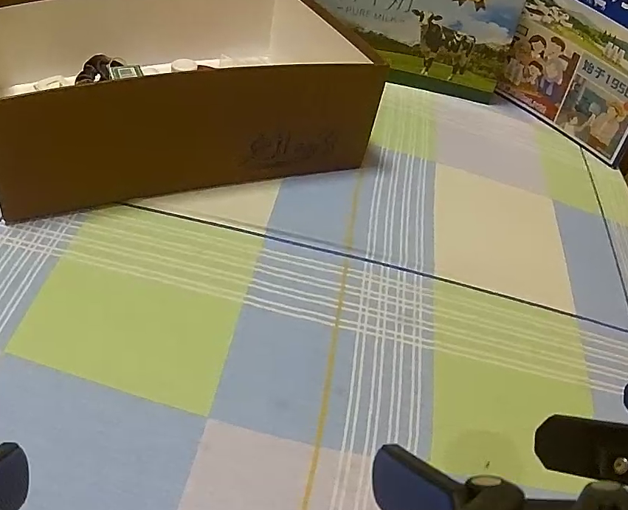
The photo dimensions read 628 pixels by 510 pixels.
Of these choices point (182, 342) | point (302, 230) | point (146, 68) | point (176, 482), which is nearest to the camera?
point (176, 482)

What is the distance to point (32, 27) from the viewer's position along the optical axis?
0.518 meters

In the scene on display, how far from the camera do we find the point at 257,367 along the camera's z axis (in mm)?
367

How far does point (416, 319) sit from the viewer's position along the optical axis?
42.9 centimetres

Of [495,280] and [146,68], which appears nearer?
[495,280]

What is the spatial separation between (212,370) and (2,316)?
0.159 metres

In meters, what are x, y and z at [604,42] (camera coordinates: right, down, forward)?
(0.391, -0.283, 0.617)

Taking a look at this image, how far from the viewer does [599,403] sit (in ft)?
1.345

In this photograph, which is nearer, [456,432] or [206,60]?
[456,432]

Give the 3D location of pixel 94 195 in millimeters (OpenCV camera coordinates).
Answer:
(-180, -53, 435)

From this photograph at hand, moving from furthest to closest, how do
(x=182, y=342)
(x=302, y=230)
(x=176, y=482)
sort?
(x=302, y=230) → (x=182, y=342) → (x=176, y=482)

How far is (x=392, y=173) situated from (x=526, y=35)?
0.337 meters

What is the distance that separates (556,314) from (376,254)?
0.176 m

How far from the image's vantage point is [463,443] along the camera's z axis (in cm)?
35.8

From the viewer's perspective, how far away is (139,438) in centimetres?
31.1

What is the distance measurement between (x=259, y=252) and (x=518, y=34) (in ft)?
1.701

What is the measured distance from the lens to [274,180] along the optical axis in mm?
515

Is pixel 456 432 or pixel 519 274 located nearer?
pixel 456 432

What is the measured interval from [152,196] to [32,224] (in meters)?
0.106

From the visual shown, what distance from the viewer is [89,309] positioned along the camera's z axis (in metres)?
0.372

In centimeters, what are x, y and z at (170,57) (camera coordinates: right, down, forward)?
(-16.5, -24.5, 63.2)

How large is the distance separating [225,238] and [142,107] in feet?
0.414

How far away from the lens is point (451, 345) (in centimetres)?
41.9
